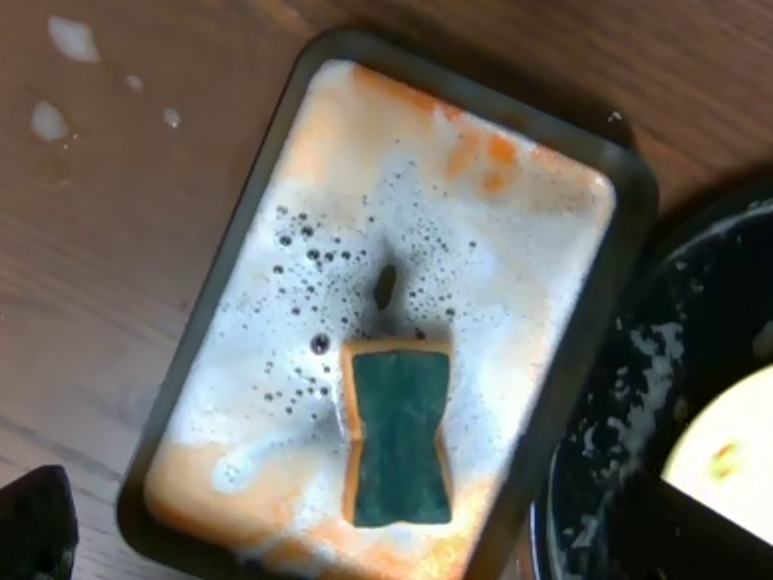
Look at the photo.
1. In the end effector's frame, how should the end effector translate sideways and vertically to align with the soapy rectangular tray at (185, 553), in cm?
The sideways and vertical offset from the gripper's axis to the soapy rectangular tray at (185, 553) is 8.1 centimeters to the left and 20.5 centimeters down.
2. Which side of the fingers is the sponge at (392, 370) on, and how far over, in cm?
Estimate: 2.6 centimeters to the right.
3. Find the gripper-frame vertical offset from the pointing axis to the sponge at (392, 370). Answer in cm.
The TCP, moving up or down in the end effector's frame to center on the sponge at (392, 370), needs to go 11.2 centimeters down.
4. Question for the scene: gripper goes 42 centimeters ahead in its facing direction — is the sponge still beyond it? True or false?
false
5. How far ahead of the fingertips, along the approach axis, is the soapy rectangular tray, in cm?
Around 16.6 centimeters forward.
